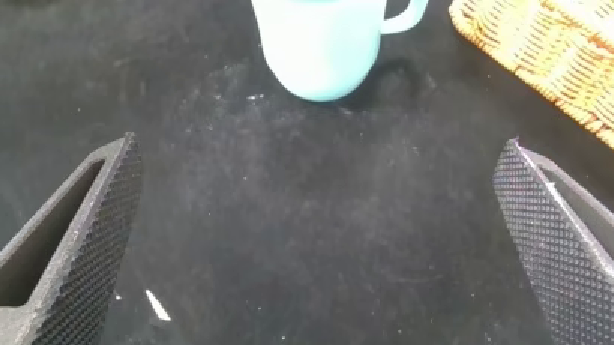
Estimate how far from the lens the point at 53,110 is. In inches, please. Its depth is about 13.2in.
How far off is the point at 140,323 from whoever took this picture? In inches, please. Around 10.7in.
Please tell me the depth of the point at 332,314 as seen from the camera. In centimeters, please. The camera is 26.9cm from the point at 332,314.
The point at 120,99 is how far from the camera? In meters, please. 0.338m from the camera.
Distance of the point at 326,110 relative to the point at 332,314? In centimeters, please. ~13.3cm
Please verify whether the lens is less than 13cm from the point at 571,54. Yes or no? no
